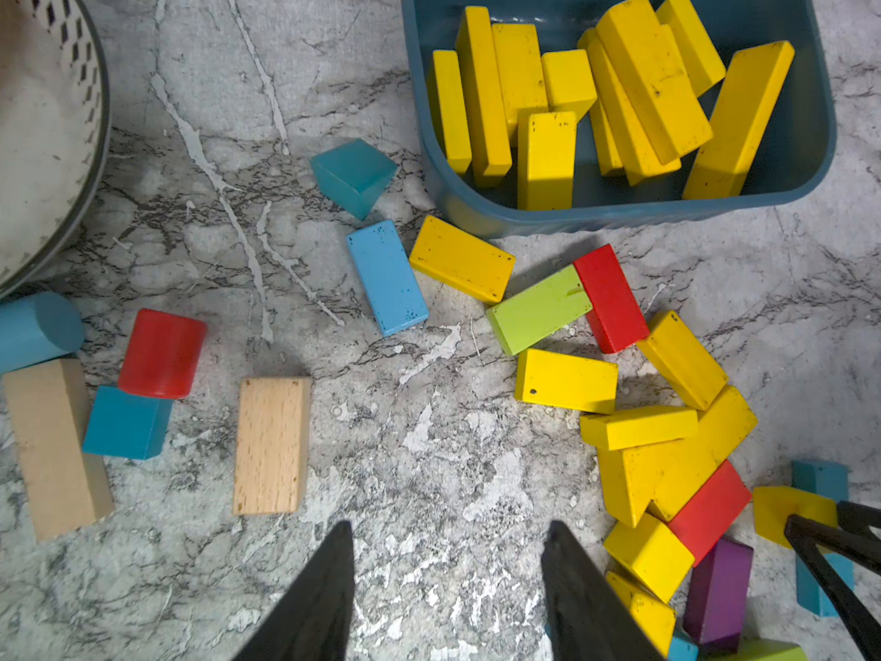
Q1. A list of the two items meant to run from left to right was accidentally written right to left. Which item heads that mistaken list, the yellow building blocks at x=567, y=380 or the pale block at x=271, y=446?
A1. the yellow building blocks

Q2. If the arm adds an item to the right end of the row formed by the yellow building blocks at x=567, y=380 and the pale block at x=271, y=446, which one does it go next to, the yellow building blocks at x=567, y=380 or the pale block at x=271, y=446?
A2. the yellow building blocks

